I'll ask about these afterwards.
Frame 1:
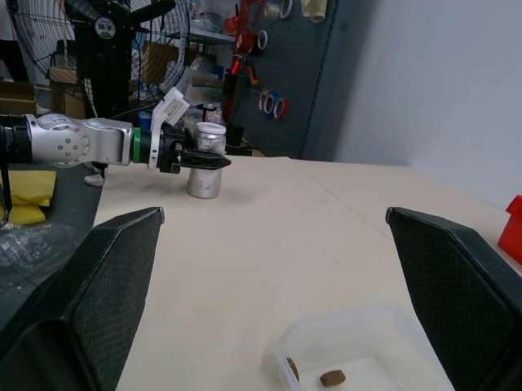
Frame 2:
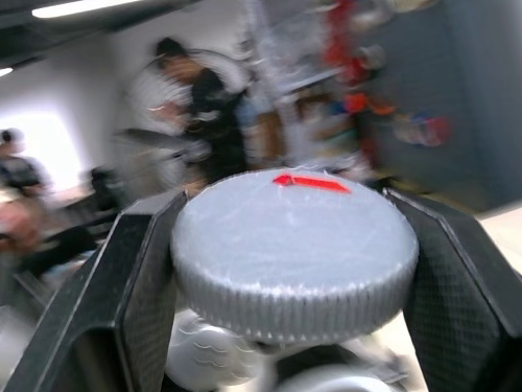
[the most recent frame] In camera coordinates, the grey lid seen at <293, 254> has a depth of 7.6 centimetres.
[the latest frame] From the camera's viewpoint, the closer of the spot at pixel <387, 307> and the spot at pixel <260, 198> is the spot at pixel <387, 307>.
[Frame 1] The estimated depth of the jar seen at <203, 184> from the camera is 51.5 centimetres.
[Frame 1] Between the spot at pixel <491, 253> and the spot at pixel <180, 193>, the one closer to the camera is the spot at pixel <491, 253>.
